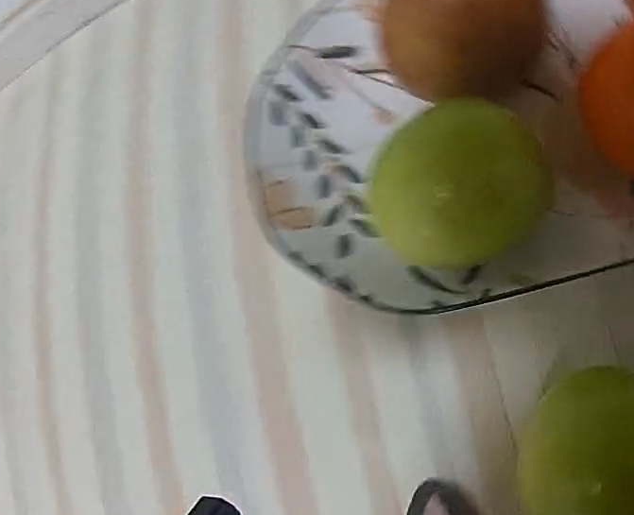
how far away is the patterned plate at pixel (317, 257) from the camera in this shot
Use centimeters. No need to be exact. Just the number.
21
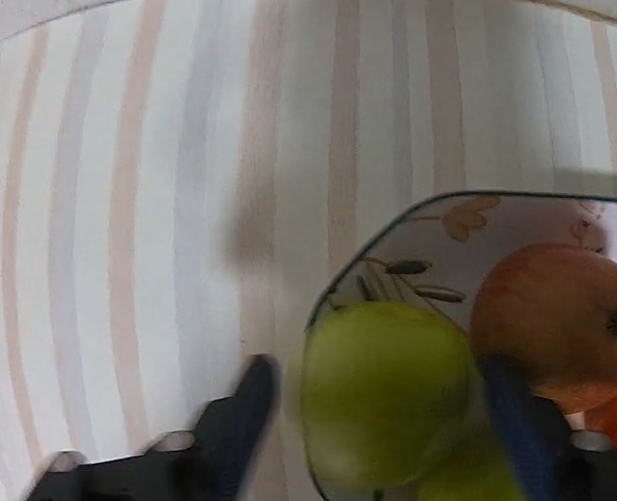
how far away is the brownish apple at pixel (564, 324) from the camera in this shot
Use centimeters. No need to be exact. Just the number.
10
